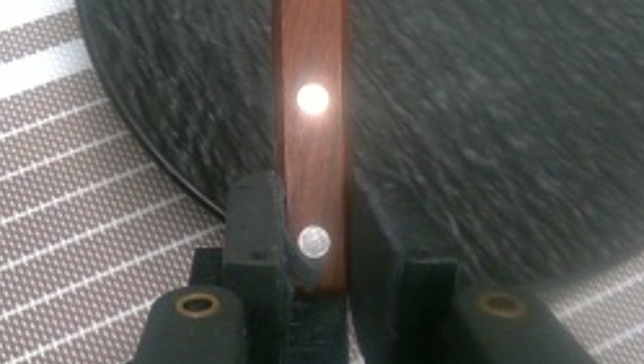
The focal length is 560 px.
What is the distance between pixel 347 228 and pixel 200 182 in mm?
57

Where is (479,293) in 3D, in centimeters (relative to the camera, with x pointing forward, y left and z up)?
(7.8, -2.1, -1.5)

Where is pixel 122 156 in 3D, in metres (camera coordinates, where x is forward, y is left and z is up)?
(0.163, 0.060, 0.008)

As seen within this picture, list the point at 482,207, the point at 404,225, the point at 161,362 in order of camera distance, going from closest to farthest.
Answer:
the point at 161,362 → the point at 404,225 → the point at 482,207

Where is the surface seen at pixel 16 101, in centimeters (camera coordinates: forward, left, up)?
(16.3, 9.3, 2.5)

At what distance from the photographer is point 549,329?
7.1 centimetres

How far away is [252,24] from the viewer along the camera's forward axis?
175mm

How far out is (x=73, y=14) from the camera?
0.176m

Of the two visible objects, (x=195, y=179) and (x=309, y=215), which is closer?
(x=309, y=215)

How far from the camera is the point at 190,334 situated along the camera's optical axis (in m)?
0.065

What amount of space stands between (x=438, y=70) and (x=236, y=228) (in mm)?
119

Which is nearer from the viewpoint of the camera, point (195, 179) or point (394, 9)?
point (195, 179)

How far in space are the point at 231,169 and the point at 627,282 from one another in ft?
0.409

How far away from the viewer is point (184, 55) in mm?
161

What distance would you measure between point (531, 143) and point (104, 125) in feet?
0.421

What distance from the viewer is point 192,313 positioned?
69 millimetres

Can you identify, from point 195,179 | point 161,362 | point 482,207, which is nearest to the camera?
point 161,362

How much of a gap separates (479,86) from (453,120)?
0.015m

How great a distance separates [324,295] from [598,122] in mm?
122

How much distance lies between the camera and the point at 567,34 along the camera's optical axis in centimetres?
19.2

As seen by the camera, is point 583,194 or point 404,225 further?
point 583,194

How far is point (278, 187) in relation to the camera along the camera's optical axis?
0.098 metres

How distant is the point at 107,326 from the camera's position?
0.482ft
